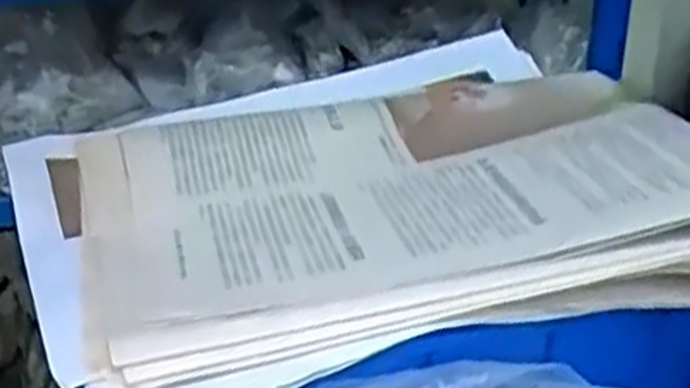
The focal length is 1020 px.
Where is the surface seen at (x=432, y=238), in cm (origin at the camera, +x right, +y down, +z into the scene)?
(3.5, 1.8, 41.3)

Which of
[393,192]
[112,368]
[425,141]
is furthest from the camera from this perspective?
[425,141]

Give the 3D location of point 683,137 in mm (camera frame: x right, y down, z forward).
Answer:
(144, -24, 453)

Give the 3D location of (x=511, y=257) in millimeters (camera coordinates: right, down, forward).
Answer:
(63, 24, 397)

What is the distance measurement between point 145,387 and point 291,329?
5.7 cm

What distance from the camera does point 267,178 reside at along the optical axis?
18.60 inches

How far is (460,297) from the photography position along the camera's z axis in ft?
1.261

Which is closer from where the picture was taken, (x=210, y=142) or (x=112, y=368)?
(x=112, y=368)

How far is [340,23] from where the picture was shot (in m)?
1.883

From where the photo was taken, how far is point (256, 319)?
0.376 metres

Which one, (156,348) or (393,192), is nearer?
(156,348)

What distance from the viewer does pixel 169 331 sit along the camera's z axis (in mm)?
370

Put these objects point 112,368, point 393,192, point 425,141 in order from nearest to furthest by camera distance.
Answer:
point 112,368
point 393,192
point 425,141

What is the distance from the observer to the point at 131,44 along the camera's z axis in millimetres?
1899

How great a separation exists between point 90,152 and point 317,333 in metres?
0.220

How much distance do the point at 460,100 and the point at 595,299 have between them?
158 millimetres

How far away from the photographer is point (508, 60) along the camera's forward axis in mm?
564

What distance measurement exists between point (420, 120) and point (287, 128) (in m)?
0.067

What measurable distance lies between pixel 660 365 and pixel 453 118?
153 millimetres

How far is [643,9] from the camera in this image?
0.507 meters

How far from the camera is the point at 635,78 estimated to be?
0.524 m

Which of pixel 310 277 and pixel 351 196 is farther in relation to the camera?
pixel 351 196

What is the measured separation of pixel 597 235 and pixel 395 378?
0.095 metres
